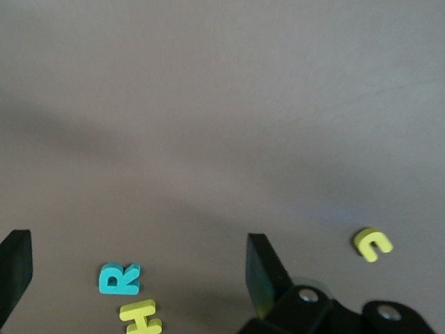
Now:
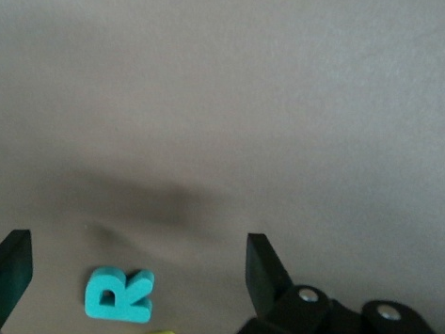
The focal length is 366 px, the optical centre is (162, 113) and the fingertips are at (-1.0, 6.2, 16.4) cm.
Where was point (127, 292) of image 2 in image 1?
[125, 277]
